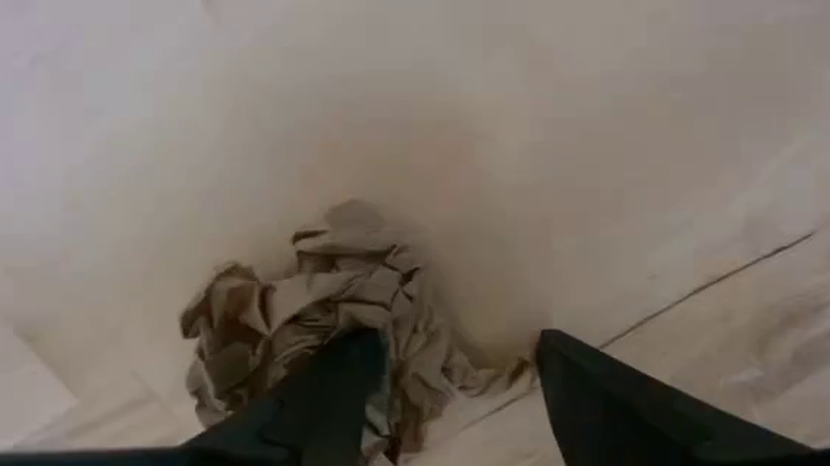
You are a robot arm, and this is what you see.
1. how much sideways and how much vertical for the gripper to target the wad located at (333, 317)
Left 2.7 cm; up 1.3 cm
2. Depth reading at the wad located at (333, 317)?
About 9.7 cm
